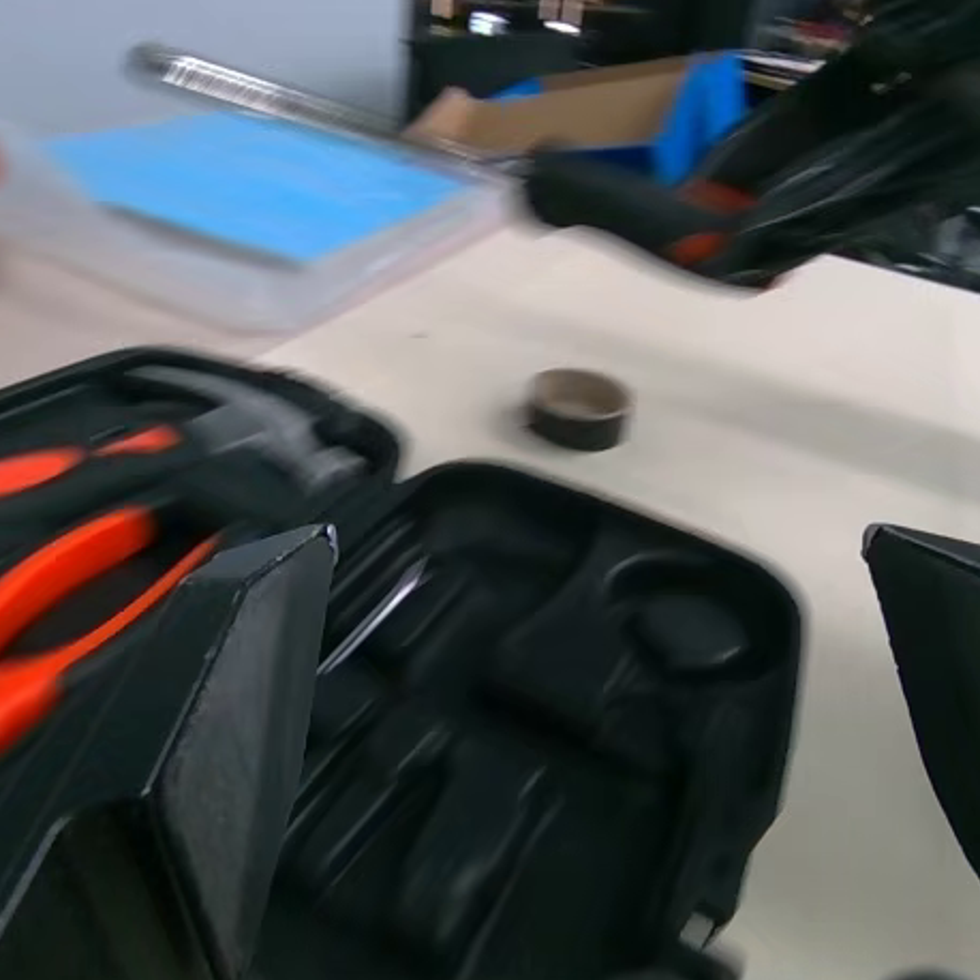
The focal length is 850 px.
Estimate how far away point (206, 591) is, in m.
0.07
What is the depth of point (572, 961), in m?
0.18
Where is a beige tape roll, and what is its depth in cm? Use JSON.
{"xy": [580, 407], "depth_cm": 40.1}
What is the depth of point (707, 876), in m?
0.18
